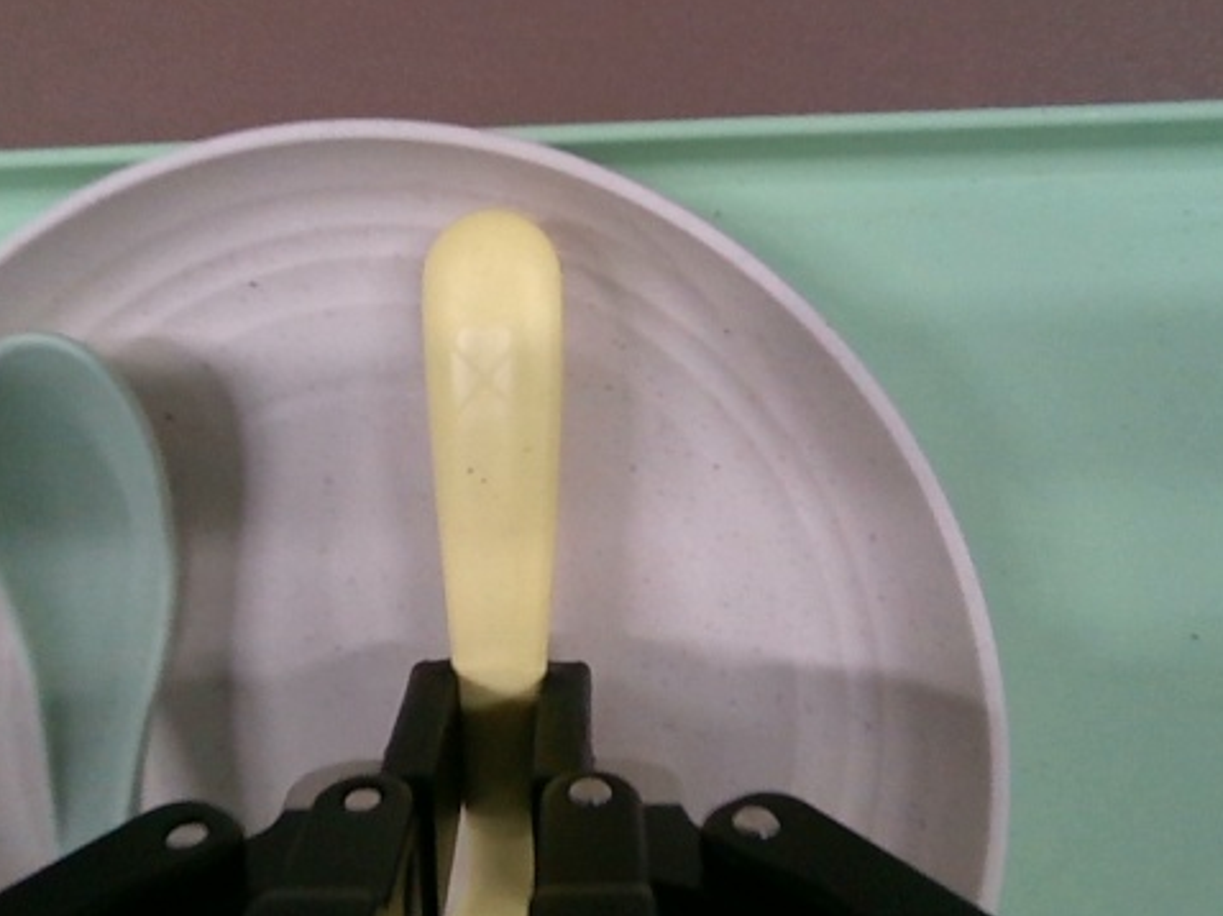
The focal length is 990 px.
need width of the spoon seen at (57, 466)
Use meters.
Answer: About 0.030m
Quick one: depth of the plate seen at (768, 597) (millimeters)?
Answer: About 172mm
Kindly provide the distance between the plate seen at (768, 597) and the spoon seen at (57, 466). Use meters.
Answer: About 0.124m
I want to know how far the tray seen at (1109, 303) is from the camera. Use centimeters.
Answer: About 17.1cm
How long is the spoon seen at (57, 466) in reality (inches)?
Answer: About 2.9in
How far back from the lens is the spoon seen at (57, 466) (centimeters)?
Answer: About 16.7cm
